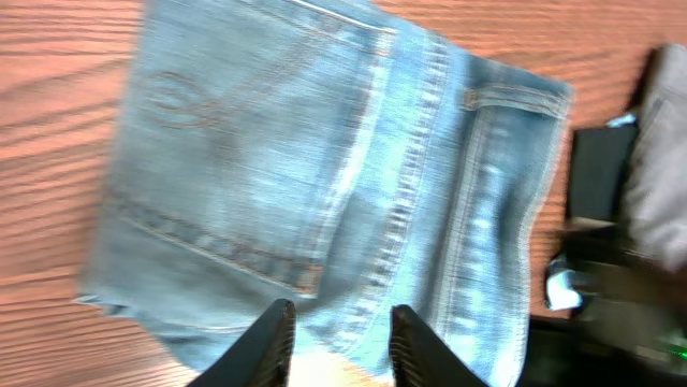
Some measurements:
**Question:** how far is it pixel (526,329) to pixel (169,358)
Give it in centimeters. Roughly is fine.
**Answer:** 24

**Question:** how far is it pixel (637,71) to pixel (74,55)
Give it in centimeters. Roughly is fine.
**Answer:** 43

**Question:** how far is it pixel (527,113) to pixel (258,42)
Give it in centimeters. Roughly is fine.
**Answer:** 20

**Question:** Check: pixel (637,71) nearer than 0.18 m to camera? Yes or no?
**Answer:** No

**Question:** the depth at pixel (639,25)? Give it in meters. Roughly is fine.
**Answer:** 0.30

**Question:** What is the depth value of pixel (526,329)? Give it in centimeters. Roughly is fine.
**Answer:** 21

